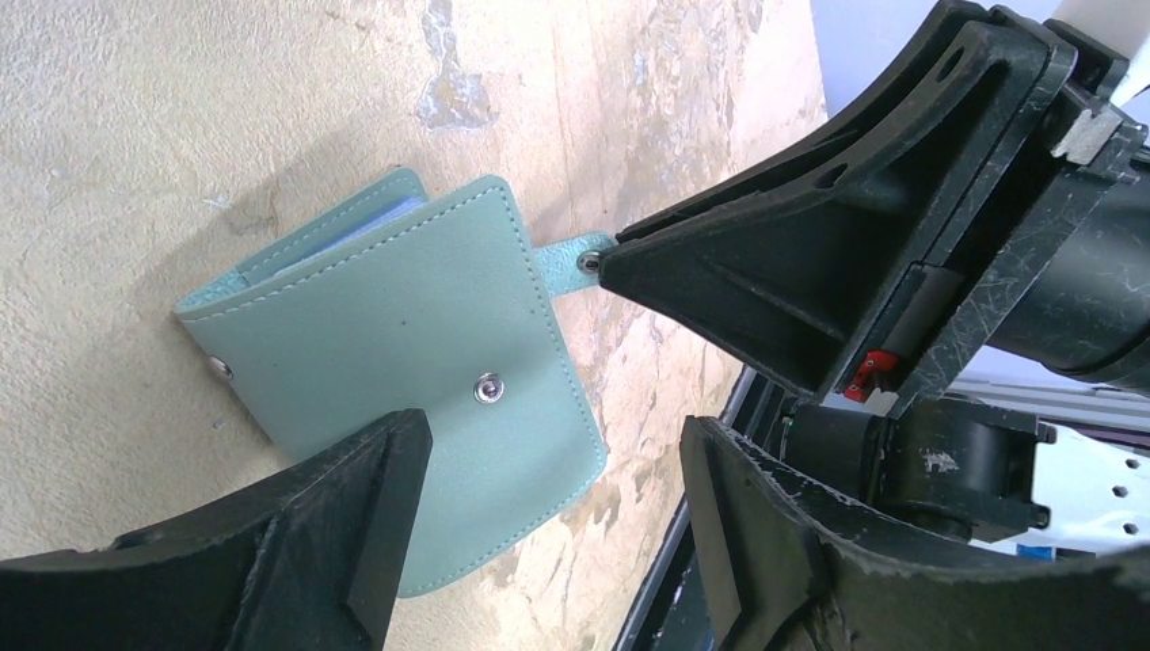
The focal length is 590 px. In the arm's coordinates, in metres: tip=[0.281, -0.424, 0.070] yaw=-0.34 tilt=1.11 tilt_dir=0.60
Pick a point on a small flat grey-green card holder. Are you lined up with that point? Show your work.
Small flat grey-green card holder: pixel (407, 326)
Spot straight below the gripper: (494, 414)
Gap right in the image ≈ -0.027 m
Gap up in the image ≈ 0.024 m
Image right, in the arm's axes = (cos(yaw), sin(yaw)) = (cos(-0.34), sin(-0.34)) = (0.943, -0.333)
Image up, in the arm's axes = (-sin(yaw), cos(yaw)) = (0.333, 0.943)
Move = gap right × image right + gap up × image up = -0.027 × (0.943, -0.333) + 0.024 × (0.333, 0.943) = (-0.017, 0.032) m
Goal = tip + move = (0.281, -0.424) + (-0.017, 0.032) = (0.264, -0.392) m
Distance to move = √((-0.017)² + 0.032²) = 0.036 m
Lined up (within 0.02 m)? 0.036 ≥ 0.02, so no
